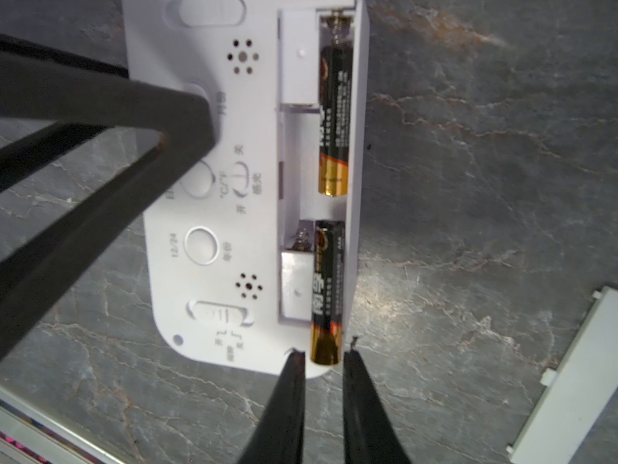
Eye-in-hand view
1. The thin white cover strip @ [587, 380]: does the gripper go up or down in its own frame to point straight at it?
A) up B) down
B
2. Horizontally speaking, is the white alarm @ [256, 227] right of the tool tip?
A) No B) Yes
A
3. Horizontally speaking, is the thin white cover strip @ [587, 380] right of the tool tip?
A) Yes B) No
A
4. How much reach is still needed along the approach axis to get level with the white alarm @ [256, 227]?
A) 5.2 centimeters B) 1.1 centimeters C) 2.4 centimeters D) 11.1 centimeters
C
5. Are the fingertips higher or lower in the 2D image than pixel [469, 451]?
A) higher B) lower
A
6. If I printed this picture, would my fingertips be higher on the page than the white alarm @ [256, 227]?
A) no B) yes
A
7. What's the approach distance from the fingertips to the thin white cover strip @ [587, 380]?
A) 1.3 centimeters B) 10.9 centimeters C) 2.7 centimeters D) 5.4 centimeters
C
